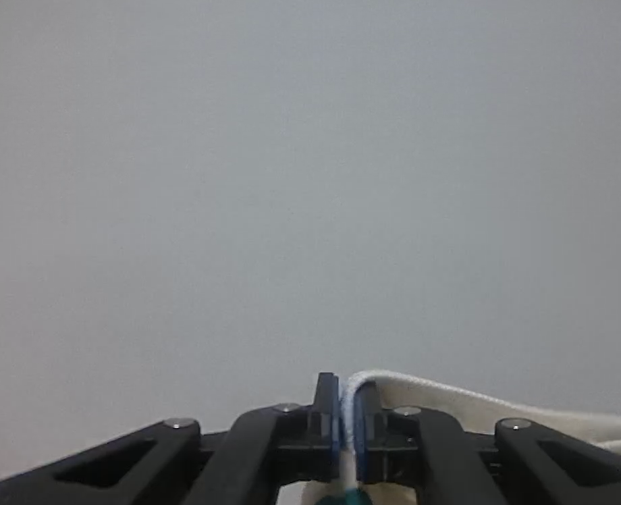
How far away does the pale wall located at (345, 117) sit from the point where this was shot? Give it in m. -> Around 0.733 m
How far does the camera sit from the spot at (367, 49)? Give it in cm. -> Around 73.2 cm
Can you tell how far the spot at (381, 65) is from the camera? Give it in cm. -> Around 73.0 cm
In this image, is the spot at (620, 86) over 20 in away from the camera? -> Yes
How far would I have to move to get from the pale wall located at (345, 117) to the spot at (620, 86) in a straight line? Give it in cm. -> Around 47.4 cm
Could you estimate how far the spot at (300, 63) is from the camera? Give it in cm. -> Around 74.0 cm
